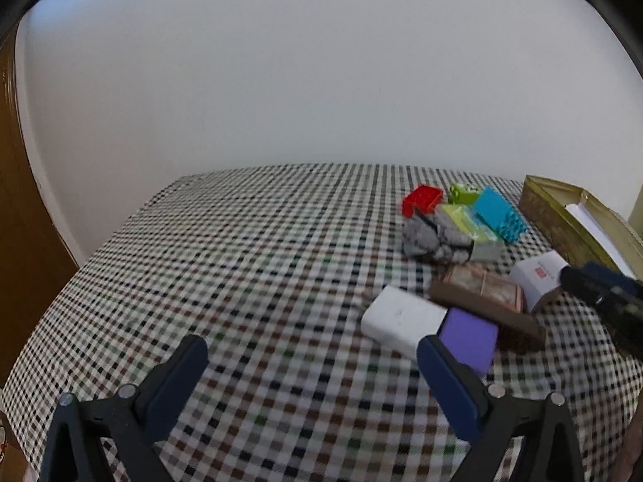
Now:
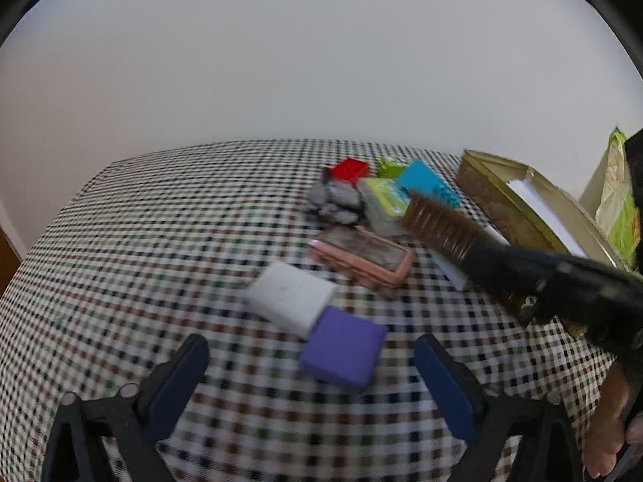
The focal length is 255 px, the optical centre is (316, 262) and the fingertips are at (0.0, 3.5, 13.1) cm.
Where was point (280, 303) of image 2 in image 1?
[396, 326]
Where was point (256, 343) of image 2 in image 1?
[350, 358]
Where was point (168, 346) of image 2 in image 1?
[257, 358]
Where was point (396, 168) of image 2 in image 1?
[467, 195]
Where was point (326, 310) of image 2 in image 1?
[438, 333]
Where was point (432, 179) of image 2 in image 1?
[504, 207]
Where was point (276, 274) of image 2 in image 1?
[389, 298]
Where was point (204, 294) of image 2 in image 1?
[297, 310]
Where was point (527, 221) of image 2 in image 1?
[585, 244]
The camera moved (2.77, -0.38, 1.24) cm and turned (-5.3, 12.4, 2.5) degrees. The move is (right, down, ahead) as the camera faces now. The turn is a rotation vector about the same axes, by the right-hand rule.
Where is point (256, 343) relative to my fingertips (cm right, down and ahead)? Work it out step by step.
Same point in image 1: (350, 358)
Lens distortion: too large to triangulate
Depth ~ 15.2 cm
Right of the camera ~ -3.8 cm
Down from the camera ~ 5.1 cm
Offset = (right, down, depth) - fingertips = (-3.8, 5.1, 15.2) - (0.0, 3.5, 13.1) = (-3.8, 1.6, 2.1) cm
If I closed now, would that point be between the fingertips? no
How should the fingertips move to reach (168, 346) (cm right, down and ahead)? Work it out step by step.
Same point in image 1: (257, 358)
Lens distortion: too large to triangulate
Depth ~ 14.4 cm
Right of the camera ~ -9.9 cm
Down from the camera ~ 5.7 cm
Offset = (right, down, depth) - fingertips = (-9.9, 5.7, 14.4) - (0.0, 3.5, 13.1) = (-9.9, 2.2, 1.3) cm
If I closed now, would that point be between the fingertips? no
